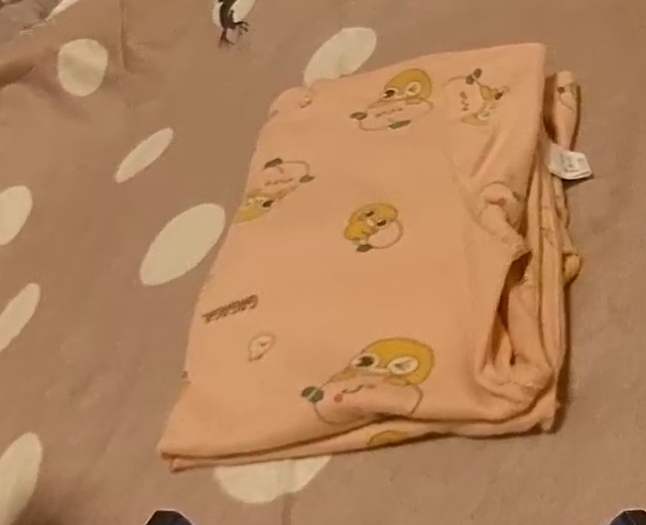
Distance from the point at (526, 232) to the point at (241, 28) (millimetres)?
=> 425
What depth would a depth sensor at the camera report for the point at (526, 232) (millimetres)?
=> 224
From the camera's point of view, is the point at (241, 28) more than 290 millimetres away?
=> yes
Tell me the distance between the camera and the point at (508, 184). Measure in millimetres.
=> 231
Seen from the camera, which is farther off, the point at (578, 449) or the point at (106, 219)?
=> point at (106, 219)
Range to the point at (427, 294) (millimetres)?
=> 227
